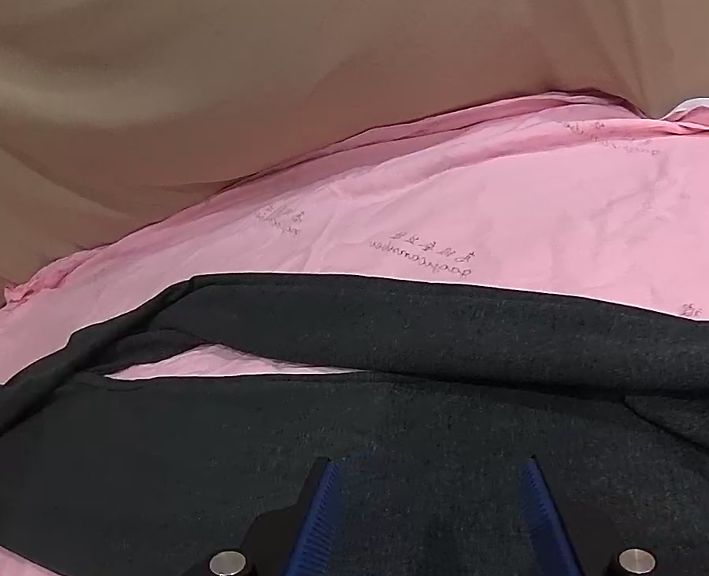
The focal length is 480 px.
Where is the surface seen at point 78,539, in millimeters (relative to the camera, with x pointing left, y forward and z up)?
(179, 236, -144)

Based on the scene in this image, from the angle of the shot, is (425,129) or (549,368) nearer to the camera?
(549,368)

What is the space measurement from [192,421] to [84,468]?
109mm

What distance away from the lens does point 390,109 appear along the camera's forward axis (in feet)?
1.72

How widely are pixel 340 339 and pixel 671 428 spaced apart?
0.577 ft

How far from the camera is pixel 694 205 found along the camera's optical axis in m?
0.28

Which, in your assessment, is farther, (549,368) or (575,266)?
(575,266)

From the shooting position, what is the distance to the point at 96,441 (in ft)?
1.04

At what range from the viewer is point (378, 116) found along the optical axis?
534mm

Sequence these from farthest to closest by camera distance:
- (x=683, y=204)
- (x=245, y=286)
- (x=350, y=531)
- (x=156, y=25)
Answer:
(x=156, y=25)
(x=245, y=286)
(x=683, y=204)
(x=350, y=531)

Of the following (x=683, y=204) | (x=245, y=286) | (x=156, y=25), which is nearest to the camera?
(x=683, y=204)

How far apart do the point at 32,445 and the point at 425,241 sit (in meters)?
0.40

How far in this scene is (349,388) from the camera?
247 mm

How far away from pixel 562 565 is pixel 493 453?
4.39 inches

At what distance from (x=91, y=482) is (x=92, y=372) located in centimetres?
16.7

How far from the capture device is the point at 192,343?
37.8cm

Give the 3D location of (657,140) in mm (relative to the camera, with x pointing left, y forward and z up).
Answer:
(-267, 367, 145)

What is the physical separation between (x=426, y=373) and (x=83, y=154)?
2.025ft

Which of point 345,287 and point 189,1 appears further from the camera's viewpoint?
point 189,1

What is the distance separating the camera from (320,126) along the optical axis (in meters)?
0.55

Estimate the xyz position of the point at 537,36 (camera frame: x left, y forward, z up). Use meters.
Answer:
(-0.171, 0.421, 0.262)

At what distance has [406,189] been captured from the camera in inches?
18.54

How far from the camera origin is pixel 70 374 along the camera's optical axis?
0.43 m
